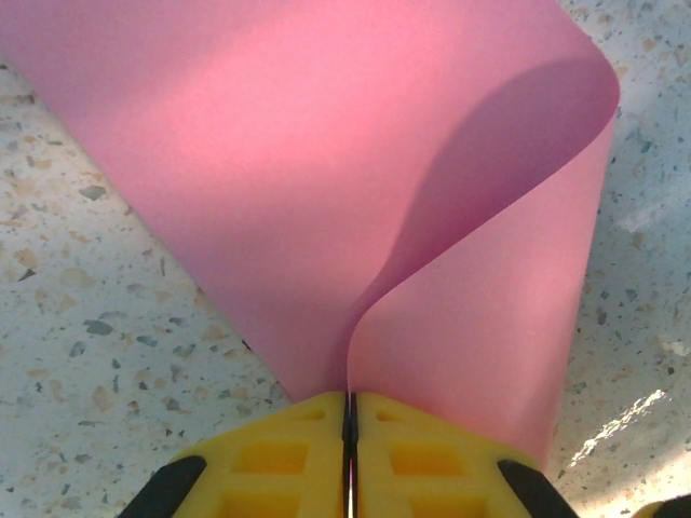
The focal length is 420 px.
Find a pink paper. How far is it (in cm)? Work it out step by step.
Position in the image: (370, 175)
Edge pixels: (73, 135), (590, 238)
Span in the image = sqrt((590 - 73)^2 + (238 - 135)^2) = 527 px
Actual span ≈ 11.0 cm
Depth = focal length * actual span / span in the image = 420 * 11.0 / 527 = 8.8 cm
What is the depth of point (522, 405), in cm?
9.8
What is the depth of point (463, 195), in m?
0.091
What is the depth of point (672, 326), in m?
0.109
